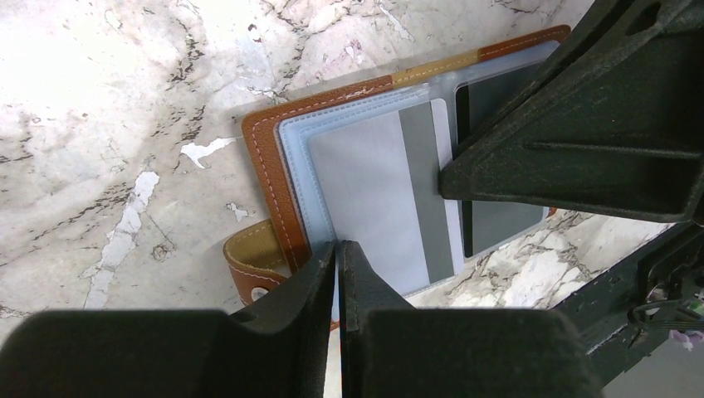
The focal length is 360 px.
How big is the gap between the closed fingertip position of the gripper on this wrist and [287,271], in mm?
23

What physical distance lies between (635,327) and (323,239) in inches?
12.03

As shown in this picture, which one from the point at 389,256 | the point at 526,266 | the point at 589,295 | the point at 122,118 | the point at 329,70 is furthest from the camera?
the point at 589,295

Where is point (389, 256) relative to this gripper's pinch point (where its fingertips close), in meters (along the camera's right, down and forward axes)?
(0.023, 0.005, 0.012)

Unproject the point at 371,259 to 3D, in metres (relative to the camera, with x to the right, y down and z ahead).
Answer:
(0.007, 0.025, 0.159)

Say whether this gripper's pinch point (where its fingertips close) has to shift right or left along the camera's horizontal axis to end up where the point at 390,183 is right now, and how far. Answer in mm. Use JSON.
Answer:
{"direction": "right", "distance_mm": 22}

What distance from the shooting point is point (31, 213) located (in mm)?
109

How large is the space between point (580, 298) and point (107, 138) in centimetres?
29.9

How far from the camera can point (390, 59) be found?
0.475ft

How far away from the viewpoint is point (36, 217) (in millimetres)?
109

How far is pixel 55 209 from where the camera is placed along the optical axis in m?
0.111

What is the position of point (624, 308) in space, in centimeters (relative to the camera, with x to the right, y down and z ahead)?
(22.2, 8.7, 29.3)

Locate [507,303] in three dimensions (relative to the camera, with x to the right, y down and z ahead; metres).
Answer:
(0.095, 0.063, 0.224)

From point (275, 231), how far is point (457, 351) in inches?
4.66

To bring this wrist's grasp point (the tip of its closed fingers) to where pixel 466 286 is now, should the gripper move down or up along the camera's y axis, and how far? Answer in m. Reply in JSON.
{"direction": "down", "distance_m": 0.028}

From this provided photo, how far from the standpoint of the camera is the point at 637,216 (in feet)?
0.402

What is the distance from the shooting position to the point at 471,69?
15.0 cm

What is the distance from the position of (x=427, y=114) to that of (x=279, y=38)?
6.3 centimetres

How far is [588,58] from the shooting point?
11.1 centimetres

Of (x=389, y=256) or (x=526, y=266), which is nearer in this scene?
(x=389, y=256)

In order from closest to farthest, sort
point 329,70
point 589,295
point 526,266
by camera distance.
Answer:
point 329,70, point 526,266, point 589,295

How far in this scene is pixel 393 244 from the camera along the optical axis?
0.159 metres

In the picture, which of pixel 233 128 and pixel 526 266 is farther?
pixel 526 266

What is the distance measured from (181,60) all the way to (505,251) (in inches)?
7.33

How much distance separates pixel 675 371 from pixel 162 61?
1.653 feet

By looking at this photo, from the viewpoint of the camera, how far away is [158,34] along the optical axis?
11.0 centimetres

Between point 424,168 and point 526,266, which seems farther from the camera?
point 526,266
